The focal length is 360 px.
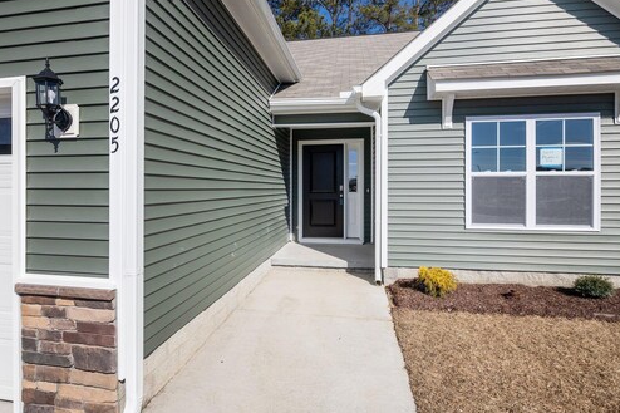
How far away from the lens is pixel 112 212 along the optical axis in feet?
7.19

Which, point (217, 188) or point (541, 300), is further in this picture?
point (541, 300)

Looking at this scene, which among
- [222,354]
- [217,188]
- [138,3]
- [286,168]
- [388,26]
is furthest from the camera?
[388,26]

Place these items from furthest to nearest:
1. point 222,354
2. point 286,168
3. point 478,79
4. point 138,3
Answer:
1. point 286,168
2. point 478,79
3. point 222,354
4. point 138,3

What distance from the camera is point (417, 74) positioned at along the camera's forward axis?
5241mm

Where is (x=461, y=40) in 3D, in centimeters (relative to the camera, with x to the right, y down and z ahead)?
(207, -230, 518)

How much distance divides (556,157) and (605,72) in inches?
43.4

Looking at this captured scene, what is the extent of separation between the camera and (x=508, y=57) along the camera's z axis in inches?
203

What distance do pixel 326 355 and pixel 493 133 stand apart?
377cm

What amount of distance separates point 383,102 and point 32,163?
4373mm

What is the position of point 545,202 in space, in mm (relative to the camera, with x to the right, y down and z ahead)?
(3103, -64, 5184)

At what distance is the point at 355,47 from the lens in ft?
30.5

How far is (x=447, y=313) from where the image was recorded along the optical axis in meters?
4.49

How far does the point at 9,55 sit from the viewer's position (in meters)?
2.22

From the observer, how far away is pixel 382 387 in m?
2.95

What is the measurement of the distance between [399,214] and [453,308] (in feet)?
4.73

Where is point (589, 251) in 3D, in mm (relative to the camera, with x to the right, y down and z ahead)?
(3636, 579, 5200)

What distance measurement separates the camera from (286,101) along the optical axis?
6.17 m

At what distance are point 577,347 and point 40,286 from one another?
4.53 m

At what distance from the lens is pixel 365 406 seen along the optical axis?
2704 millimetres

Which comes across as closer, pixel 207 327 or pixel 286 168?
pixel 207 327

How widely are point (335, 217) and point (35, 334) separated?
5990 millimetres

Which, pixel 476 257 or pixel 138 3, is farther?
pixel 476 257
